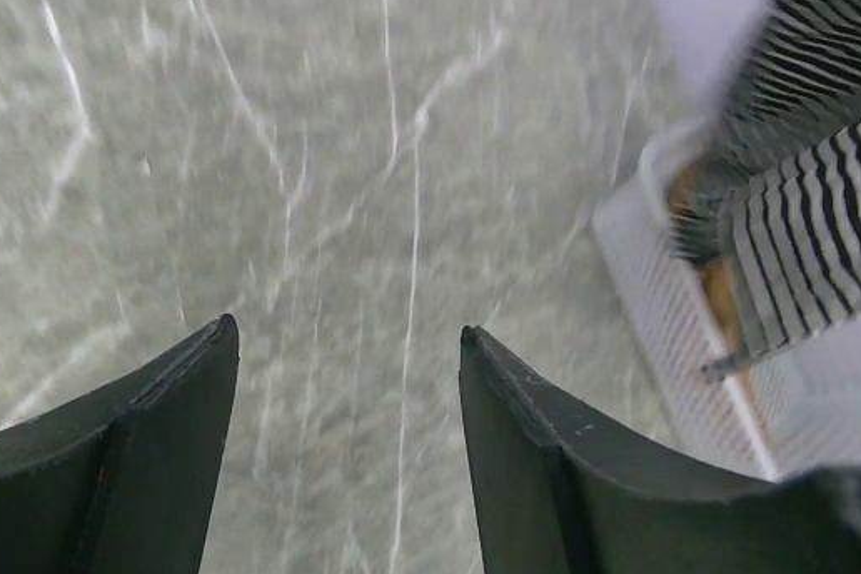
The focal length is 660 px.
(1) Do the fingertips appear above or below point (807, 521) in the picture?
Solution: Above.
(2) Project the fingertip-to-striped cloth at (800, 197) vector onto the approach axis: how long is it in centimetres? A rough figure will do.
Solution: 20 cm.
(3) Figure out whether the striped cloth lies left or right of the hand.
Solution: Right.
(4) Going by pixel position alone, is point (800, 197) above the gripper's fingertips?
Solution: Yes.
